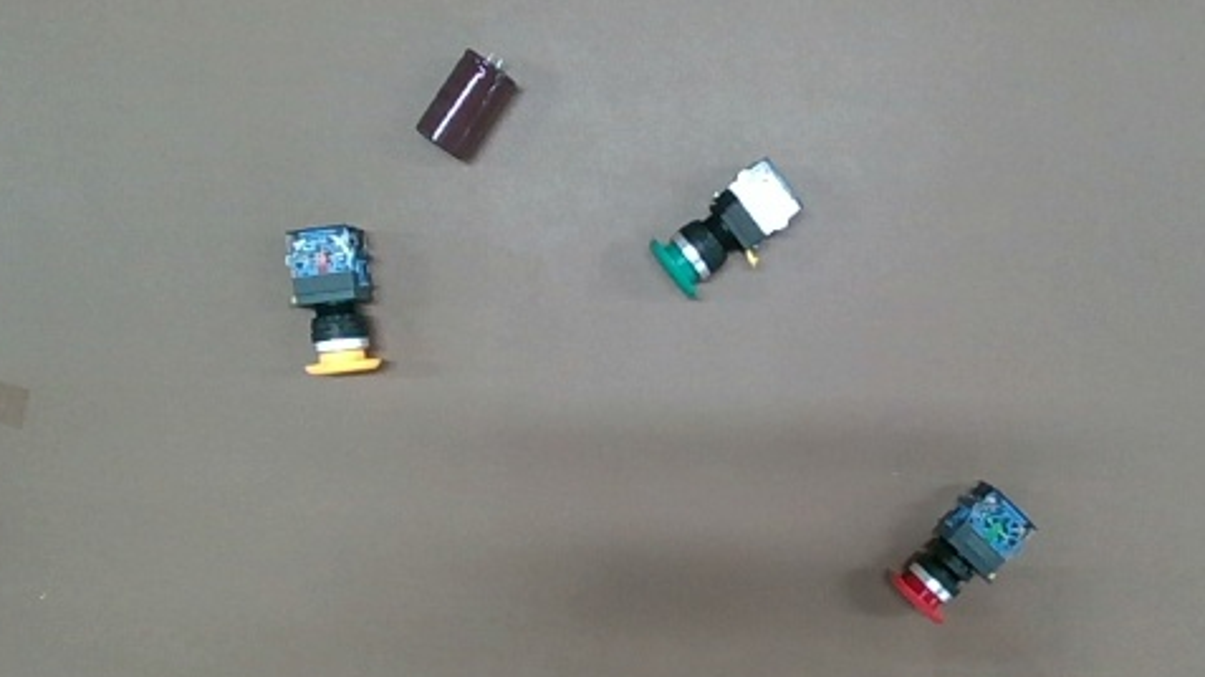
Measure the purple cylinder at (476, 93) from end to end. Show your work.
Real size ≈ 5.5 cm
Edges: (440, 147), (499, 59)
Size in pixels = √((499 - 440)² + (147 - 59)²) = 106 px
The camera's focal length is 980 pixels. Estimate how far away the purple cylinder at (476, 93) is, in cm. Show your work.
Depth = focal length × real size / size in pixels = 980 × 5.5 / 106 = 50.8 cm
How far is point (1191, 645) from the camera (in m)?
0.570
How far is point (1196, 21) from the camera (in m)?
0.521
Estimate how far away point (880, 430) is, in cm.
55.3
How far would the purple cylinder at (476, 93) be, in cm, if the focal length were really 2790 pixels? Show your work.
Depth = focal length × real size / size in pixels = 2790 × 5.5 / 106 = 144.8 cm
